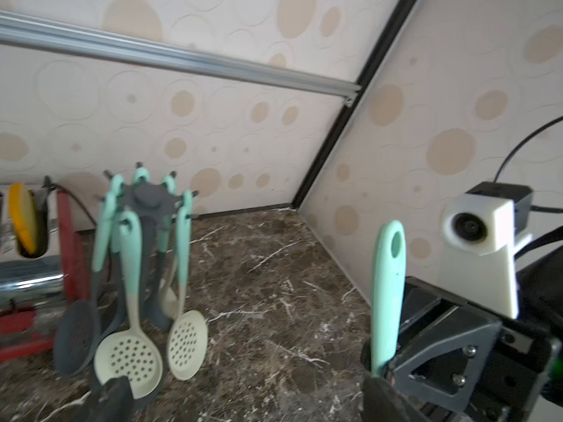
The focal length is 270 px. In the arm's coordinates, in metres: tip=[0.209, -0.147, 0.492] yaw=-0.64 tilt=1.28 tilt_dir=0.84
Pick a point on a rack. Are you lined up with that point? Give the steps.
Rack: at (151, 199)
Where the gripper would land if lowered vertically: below the image
Error right in the image: about -0.071 m
Error up in the image: about 0.179 m
Image right, in the arm's axes = (cos(yaw), sin(yaw)) = (cos(-0.64), sin(-0.64)) = (0.802, -0.597)
Image up, in the arm's axes = (-sin(yaw), cos(yaw)) = (0.597, 0.802)
Move = error right * image right + error up * image up = -0.071 * (0.802, -0.597) + 0.179 * (0.597, 0.802) = (0.050, 0.186) m
New position = tip + move = (0.209, -0.147) + (0.050, 0.186) = (0.259, 0.039) m
Distance to move = sqrt(0.050^2 + 0.186^2) = 0.193 m
Lined up (within 0.02 m)? 0.193 >= 0.02, so no
